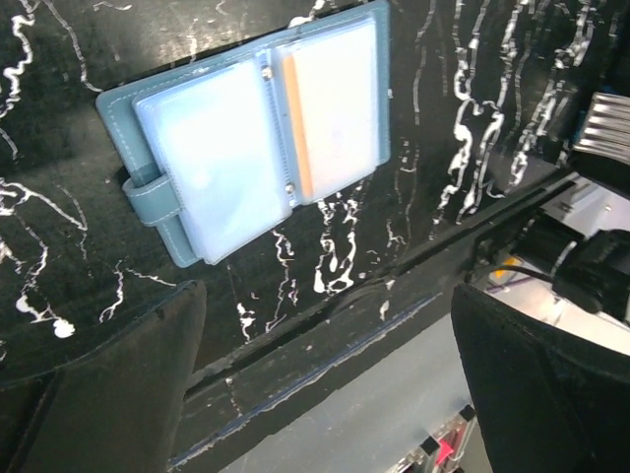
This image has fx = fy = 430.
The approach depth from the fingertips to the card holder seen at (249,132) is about 3.8 inches.
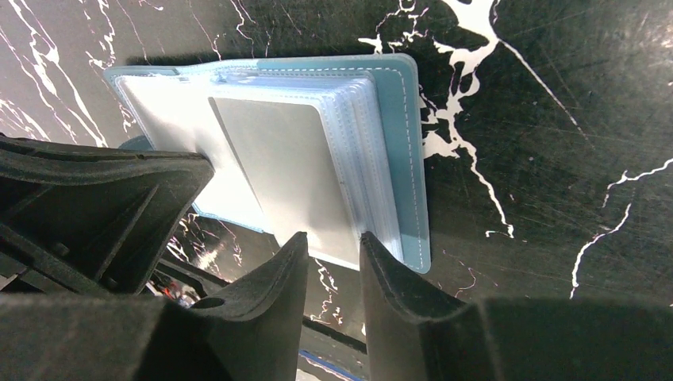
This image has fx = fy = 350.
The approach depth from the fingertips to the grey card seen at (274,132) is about 0.8 inches.
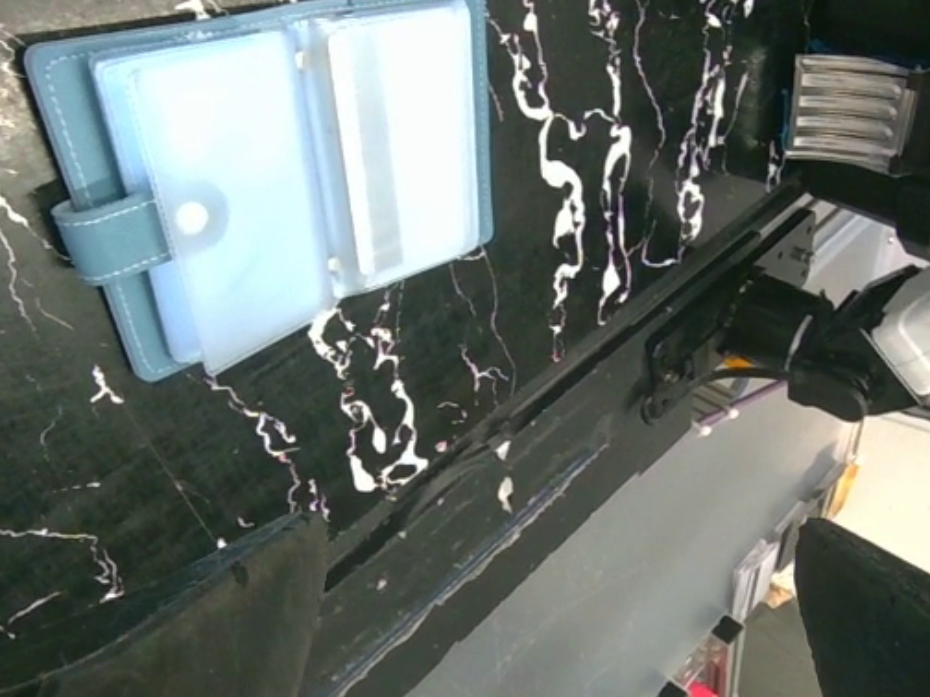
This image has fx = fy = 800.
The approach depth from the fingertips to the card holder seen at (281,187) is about 5.6 inches.
